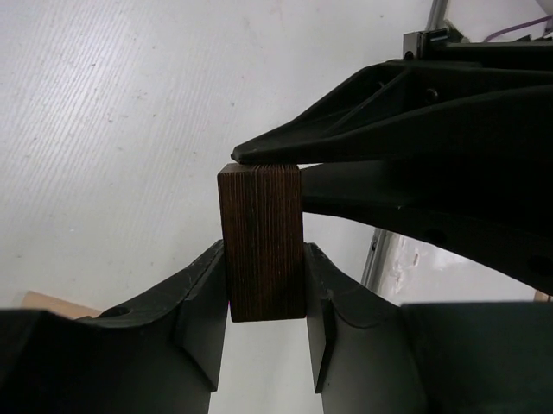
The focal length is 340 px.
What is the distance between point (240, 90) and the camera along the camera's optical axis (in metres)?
0.364

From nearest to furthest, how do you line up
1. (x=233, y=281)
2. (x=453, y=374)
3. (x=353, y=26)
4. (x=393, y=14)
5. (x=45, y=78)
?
(x=453, y=374) < (x=233, y=281) < (x=45, y=78) < (x=353, y=26) < (x=393, y=14)

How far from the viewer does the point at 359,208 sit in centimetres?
12.9

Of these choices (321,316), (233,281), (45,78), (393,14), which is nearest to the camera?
(321,316)

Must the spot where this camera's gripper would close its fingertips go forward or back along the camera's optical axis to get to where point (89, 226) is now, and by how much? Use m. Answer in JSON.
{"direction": "forward", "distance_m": 0.145}

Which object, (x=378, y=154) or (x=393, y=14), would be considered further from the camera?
(x=393, y=14)

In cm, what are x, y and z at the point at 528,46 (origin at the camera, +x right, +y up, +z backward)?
(8.5, 5.7, -11.4)

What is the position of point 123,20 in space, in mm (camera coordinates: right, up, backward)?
(-142, 176, -307)

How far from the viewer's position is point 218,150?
35.2 centimetres

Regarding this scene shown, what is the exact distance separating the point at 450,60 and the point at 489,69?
31 millimetres

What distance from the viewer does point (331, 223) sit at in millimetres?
425

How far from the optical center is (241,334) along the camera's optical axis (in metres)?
0.367

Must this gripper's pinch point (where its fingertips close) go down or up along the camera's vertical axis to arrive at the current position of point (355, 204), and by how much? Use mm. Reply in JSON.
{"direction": "up", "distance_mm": 19}

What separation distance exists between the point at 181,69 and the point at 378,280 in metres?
0.356

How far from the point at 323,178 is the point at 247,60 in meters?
0.275

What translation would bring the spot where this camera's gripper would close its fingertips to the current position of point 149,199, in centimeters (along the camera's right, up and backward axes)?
(-11.7, 2.8, -16.9)

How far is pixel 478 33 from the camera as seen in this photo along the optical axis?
1.869 feet

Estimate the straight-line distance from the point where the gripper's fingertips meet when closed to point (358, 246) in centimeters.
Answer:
31.9

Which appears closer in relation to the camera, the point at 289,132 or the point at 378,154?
the point at 378,154

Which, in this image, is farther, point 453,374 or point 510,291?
point 510,291

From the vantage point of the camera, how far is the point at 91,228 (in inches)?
11.62

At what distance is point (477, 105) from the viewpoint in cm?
9.8

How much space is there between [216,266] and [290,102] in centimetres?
31.9

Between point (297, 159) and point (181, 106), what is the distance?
24.3 centimetres

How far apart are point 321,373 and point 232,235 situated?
59 millimetres

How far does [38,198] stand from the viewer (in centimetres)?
27.6

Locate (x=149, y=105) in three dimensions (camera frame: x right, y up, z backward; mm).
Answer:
(-123, 101, -318)
